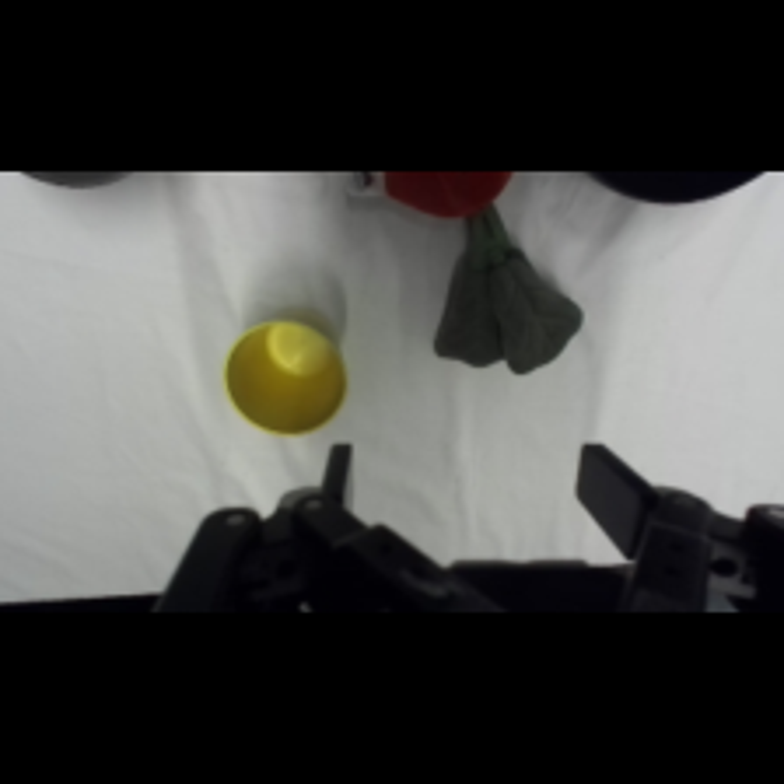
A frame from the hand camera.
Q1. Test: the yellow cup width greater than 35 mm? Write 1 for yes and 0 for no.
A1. 1

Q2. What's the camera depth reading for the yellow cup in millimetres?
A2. 346

